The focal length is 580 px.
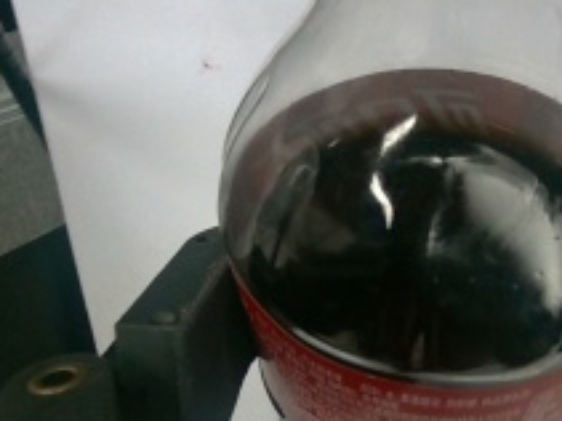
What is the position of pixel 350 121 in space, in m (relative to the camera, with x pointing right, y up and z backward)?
(0.009, 0.011, -0.072)

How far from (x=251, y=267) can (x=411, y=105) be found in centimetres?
3.0

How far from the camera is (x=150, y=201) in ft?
0.85

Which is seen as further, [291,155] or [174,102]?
[174,102]

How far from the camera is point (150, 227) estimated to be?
9.87 inches

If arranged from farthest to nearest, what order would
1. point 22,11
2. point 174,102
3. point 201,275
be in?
point 22,11, point 174,102, point 201,275

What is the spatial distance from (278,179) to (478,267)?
28 mm

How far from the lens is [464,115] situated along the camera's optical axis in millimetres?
68

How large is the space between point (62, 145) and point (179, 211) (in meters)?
0.08

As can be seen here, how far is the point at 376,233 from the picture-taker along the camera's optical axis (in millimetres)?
69

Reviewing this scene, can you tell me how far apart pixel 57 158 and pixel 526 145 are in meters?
0.26

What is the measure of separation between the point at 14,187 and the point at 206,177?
43.51 inches

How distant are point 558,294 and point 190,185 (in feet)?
0.68

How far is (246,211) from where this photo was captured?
8.1 cm

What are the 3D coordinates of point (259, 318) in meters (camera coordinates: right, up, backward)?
(-0.003, -0.015, -0.082)

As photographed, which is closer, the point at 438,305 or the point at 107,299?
the point at 438,305

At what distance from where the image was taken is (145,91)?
0.990 feet

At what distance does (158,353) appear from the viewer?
0.242ft

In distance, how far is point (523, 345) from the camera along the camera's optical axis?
2.62 inches

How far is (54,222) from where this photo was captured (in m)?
1.17

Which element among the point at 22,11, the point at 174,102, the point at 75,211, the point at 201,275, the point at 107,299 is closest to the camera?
the point at 201,275

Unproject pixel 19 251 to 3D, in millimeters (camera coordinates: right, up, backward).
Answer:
(-155, -25, -379)

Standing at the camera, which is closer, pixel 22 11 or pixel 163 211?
pixel 163 211
